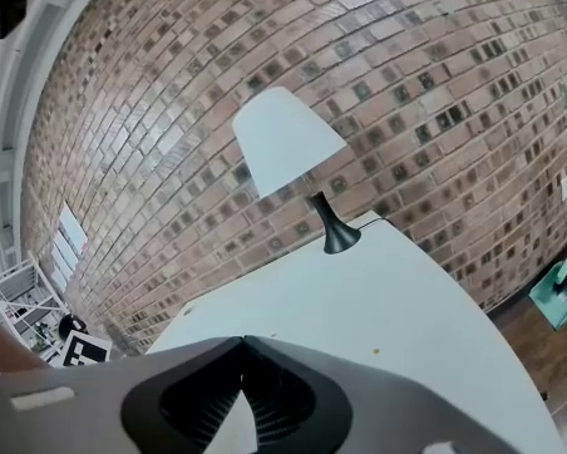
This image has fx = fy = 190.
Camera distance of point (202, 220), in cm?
It's about 61.0 centimetres away.
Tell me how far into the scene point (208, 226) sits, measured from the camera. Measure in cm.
It's 61.4 centimetres away.
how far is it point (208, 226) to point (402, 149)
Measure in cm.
About 63.5 centimetres apart.
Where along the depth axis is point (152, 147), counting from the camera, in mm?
It's 543 millimetres away.
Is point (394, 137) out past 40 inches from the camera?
no
